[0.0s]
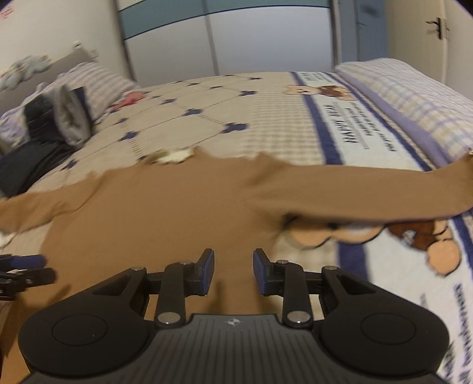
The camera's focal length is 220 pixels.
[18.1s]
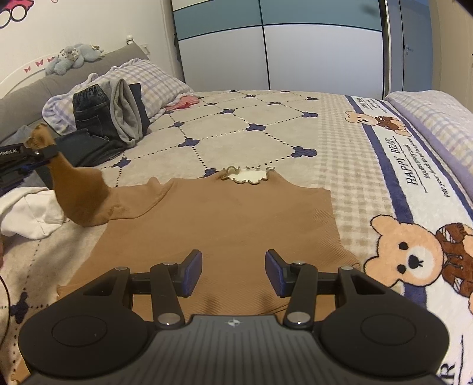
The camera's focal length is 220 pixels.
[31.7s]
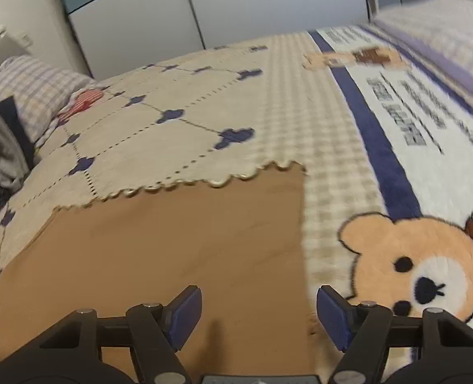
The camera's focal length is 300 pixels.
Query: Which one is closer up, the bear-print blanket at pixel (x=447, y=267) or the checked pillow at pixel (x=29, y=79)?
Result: bear-print blanket
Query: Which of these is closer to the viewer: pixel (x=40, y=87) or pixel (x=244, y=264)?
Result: pixel (x=244, y=264)
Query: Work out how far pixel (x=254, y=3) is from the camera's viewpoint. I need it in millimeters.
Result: 1308
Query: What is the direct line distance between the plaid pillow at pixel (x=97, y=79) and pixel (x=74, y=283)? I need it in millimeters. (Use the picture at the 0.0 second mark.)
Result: 1022
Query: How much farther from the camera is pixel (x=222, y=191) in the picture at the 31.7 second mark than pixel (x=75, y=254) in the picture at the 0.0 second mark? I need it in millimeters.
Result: 102
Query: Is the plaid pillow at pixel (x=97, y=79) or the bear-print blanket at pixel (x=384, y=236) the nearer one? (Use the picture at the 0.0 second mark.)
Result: bear-print blanket
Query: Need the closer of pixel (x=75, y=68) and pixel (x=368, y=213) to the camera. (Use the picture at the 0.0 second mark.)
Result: pixel (x=368, y=213)
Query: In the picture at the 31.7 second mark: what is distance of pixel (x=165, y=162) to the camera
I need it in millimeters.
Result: 446
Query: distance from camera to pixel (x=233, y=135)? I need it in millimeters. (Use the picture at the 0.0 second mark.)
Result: 442
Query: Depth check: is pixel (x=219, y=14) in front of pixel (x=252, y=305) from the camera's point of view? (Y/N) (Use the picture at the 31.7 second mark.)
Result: N
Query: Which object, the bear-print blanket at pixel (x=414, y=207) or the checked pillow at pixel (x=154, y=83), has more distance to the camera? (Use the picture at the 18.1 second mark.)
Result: checked pillow
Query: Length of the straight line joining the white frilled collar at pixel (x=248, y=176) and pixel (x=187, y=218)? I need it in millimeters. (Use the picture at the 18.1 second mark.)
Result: 141
